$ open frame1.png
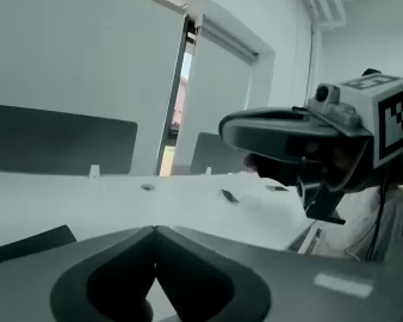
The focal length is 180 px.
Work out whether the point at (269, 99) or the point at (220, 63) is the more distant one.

point at (269, 99)

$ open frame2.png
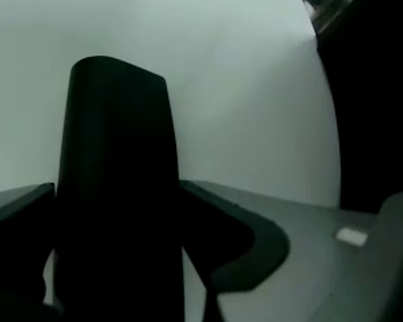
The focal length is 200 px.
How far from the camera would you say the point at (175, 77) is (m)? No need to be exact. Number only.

0.15

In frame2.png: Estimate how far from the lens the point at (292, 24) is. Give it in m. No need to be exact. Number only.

0.28

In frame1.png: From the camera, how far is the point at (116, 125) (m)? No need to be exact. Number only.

0.64

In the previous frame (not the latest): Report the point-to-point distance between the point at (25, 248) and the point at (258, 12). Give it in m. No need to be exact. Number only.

1.89

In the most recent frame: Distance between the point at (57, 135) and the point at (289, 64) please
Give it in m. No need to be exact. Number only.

0.26

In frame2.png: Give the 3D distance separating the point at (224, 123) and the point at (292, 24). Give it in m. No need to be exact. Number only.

0.25

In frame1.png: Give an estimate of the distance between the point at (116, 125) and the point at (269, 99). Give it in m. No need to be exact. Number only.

1.35

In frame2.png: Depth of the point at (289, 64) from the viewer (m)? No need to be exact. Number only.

0.23

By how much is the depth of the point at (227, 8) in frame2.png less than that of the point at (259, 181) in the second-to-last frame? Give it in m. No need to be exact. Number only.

0.95

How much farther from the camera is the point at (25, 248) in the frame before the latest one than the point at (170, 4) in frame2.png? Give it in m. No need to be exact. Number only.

0.04

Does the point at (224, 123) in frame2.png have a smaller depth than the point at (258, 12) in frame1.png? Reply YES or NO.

YES

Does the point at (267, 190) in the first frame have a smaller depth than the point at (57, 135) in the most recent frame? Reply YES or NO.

NO

